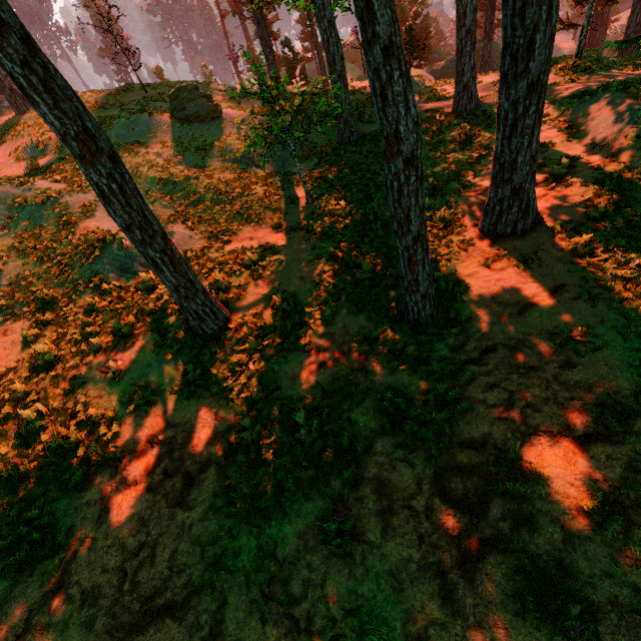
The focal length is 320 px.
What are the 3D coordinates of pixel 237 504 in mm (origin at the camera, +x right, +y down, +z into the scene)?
(-1432, 3185, 5555)

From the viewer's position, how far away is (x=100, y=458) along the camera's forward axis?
688 centimetres

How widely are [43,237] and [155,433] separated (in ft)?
36.7

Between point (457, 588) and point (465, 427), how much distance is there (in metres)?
2.22

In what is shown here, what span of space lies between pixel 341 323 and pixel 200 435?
13.6ft

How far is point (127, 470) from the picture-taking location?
6.63 metres

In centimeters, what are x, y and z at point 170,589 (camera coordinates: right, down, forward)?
(-228, 410, 489)

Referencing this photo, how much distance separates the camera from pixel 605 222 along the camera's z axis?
777 centimetres

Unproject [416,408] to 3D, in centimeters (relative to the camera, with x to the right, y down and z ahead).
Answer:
(173, 159, 581)

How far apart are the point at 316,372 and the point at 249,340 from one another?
233 cm

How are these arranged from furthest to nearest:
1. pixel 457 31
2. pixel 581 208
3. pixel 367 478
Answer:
pixel 457 31 → pixel 581 208 → pixel 367 478

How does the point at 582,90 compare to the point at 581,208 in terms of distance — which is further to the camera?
the point at 582,90

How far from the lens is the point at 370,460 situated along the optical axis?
5.46 meters

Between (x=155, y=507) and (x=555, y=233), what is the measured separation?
1074 cm

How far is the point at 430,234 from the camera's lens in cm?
971

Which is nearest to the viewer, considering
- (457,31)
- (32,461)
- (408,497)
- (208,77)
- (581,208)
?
(408,497)

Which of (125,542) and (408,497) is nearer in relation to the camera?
(408,497)

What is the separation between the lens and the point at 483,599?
3854mm

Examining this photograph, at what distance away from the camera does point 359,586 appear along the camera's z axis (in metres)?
4.27

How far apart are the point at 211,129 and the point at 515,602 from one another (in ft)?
77.1

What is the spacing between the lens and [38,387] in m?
8.27

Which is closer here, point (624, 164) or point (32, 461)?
point (32, 461)

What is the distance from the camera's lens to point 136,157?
17156mm
